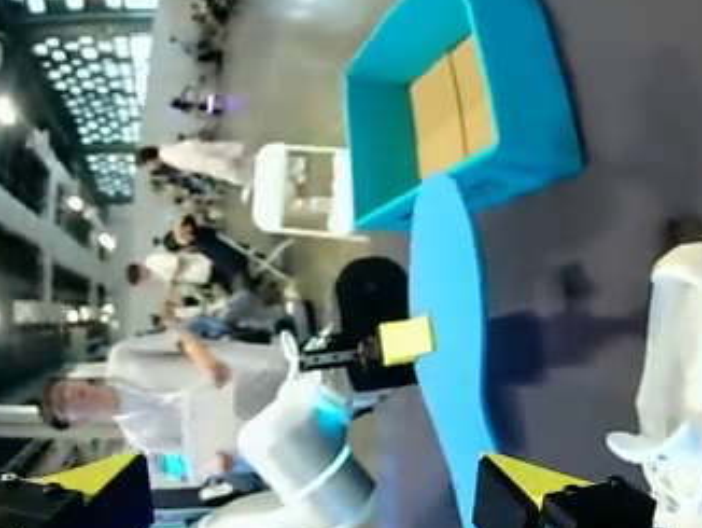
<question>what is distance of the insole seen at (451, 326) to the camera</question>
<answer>~25.2 centimetres</answer>
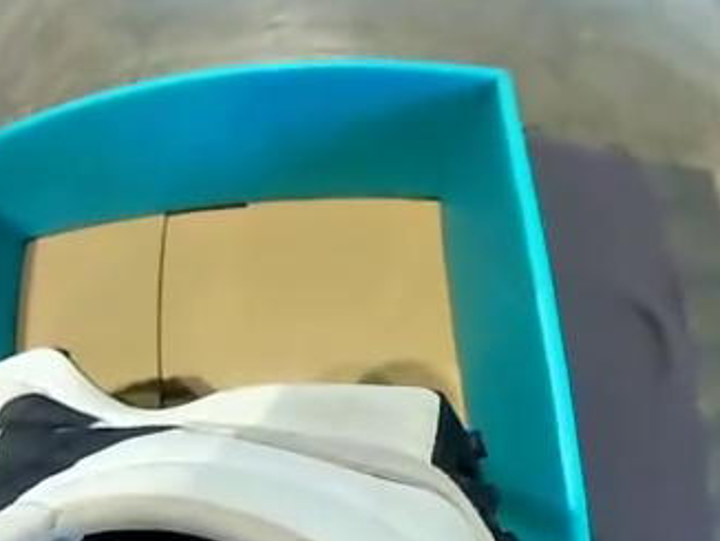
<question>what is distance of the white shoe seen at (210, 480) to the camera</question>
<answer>~7.0 centimetres</answer>
